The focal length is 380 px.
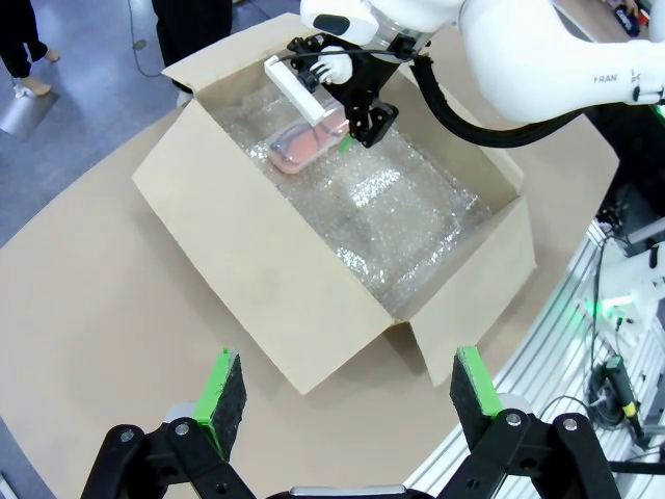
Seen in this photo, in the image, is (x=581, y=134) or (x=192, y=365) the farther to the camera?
(x=581, y=134)

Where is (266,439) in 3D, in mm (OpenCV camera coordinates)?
(-76, 213, 397)

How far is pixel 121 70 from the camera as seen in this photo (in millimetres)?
1516

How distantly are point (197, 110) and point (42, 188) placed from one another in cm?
141.1

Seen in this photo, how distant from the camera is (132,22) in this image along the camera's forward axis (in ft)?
5.307

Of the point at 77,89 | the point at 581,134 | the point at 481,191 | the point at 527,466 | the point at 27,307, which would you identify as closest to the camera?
the point at 527,466

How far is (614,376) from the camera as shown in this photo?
24.71 inches

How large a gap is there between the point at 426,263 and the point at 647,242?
201.1 cm

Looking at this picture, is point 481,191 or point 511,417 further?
point 481,191

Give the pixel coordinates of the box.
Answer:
(271,280)

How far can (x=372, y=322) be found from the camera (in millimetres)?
368

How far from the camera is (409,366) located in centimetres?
45.7

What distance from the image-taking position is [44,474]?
31.3 centimetres

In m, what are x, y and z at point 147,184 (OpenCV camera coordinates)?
(-0.227, -0.087, 0.419)

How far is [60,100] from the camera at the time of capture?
4.595ft

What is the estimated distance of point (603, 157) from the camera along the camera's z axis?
67.5 centimetres

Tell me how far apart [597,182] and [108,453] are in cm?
86.1

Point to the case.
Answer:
(307, 145)

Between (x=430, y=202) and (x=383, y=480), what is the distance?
1.247ft
